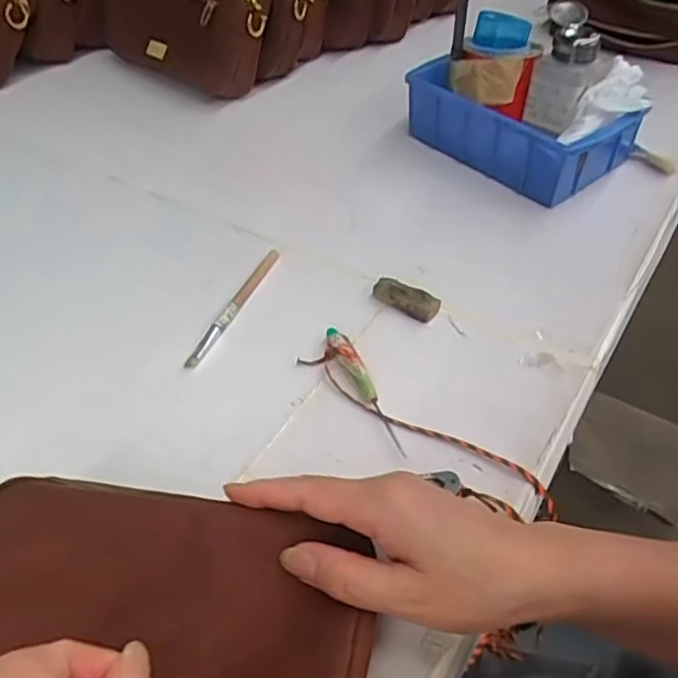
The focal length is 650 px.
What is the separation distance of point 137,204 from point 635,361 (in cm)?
59.4

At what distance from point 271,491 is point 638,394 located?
660mm

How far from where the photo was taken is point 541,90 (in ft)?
1.97

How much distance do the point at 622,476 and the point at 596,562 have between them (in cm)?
70.0

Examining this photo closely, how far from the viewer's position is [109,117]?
0.73 meters

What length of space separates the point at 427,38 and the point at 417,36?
21mm

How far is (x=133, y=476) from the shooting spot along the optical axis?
39.2cm

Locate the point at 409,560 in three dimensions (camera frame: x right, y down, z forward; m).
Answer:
(0.031, 0.097, 0.278)

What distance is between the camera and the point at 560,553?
0.932 feet

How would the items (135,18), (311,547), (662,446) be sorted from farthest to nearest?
1. (662,446)
2. (135,18)
3. (311,547)

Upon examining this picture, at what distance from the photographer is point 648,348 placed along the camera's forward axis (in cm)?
76.1

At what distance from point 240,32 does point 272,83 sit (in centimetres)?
7.0

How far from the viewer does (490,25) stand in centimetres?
63.6

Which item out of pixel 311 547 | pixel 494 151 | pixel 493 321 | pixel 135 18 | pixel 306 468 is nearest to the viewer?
pixel 311 547

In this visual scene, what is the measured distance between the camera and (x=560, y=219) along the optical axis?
22.56 inches

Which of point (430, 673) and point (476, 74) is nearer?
point (430, 673)

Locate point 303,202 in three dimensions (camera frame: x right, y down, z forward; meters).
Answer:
(-0.032, -0.129, 0.628)

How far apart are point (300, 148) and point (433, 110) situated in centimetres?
15.1

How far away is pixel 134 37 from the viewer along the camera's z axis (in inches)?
30.99

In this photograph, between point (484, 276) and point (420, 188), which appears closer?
point (484, 276)

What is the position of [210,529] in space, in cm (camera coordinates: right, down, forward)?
(-6.0, 8.9, 30.6)

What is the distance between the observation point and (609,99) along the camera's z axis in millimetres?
567

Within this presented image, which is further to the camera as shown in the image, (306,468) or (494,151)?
(494,151)
